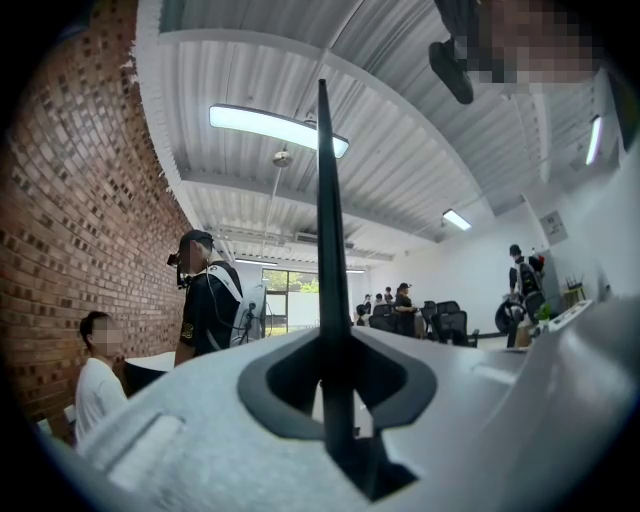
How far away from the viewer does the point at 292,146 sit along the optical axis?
134.7cm

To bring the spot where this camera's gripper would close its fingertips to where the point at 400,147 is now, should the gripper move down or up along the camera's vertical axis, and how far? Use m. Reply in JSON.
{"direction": "up", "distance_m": 1.200}

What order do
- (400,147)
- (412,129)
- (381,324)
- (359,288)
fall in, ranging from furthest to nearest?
1. (359,288)
2. (381,324)
3. (400,147)
4. (412,129)

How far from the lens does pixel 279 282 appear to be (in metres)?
3.707

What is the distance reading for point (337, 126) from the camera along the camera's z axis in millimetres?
1168

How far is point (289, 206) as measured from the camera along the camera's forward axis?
7.149 ft

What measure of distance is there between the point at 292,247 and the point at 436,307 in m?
2.520

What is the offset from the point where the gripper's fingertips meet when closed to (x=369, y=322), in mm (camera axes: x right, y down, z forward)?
(604, 874, 1766)

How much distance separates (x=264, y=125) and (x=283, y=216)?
162.7 cm

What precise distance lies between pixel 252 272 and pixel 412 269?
4144 millimetres

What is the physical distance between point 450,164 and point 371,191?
112.1 centimetres

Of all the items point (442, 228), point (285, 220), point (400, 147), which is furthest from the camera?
point (442, 228)

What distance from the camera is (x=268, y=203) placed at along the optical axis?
2.153 meters

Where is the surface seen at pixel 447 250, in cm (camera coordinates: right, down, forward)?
(287.1, -7.0, 293.9)

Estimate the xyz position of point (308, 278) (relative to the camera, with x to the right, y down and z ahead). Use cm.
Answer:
(-41.5, 67.8, 403.4)

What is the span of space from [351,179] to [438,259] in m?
2.910

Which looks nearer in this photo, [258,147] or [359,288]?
[258,147]

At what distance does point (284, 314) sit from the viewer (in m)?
3.566

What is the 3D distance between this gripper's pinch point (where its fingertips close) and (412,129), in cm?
185.3

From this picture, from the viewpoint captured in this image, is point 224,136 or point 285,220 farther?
point 285,220

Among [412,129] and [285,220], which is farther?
[285,220]

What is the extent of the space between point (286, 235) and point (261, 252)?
1.164m

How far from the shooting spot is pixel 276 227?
267.9 cm

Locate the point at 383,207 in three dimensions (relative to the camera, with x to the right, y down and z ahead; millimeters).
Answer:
(970, -751, 2308)

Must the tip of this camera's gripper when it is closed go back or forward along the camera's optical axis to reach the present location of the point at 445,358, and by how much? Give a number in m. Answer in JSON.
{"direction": "back", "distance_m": 0.052}

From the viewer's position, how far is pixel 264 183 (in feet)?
5.818

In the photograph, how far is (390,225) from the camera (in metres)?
2.555
